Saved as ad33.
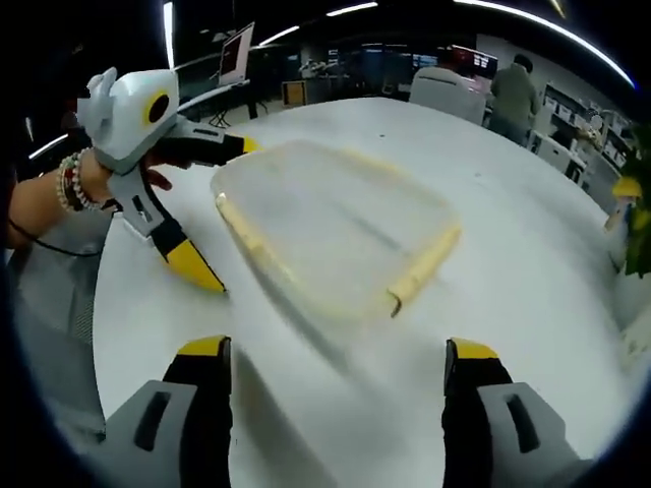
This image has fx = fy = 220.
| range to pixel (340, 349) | 130mm |
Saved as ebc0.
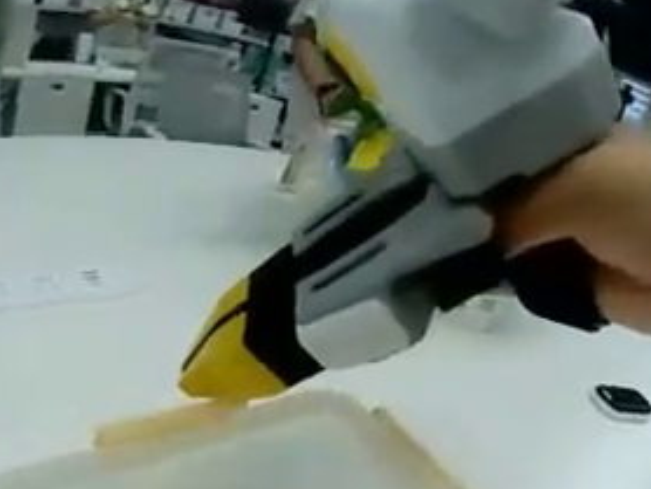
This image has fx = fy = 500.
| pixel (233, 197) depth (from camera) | 718mm |
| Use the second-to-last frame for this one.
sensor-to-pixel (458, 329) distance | 132mm |
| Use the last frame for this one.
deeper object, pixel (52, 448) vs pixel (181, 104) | pixel (181, 104) |
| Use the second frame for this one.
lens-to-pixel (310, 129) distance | 778mm |
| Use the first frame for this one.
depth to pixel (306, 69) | 3916mm |
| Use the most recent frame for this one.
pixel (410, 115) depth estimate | 125mm |
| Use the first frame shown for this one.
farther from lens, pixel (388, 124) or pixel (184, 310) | pixel (388, 124) |
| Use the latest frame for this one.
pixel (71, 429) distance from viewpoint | 232mm |
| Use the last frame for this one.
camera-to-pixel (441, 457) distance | 310mm |
